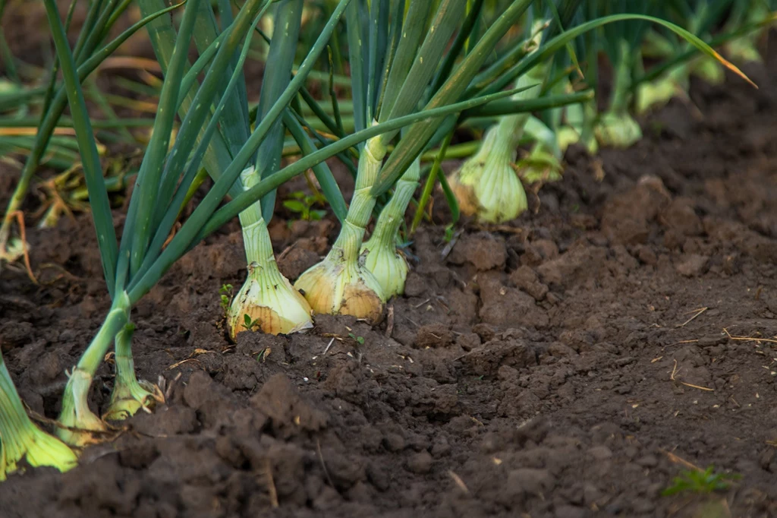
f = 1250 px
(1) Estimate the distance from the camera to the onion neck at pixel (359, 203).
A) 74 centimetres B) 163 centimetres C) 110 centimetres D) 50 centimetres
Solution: C
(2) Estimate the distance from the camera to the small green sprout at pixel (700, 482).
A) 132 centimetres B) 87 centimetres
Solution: B
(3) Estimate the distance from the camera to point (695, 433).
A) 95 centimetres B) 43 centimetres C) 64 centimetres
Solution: A
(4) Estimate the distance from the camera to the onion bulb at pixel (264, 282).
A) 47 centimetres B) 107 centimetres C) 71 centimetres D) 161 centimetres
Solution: B
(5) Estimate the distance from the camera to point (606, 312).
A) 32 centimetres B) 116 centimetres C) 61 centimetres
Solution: B
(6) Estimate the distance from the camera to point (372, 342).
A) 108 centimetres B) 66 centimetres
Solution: A
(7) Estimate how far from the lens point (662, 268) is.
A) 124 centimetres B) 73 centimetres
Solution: A
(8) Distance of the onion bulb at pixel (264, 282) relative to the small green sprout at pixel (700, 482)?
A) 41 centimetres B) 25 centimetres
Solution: A
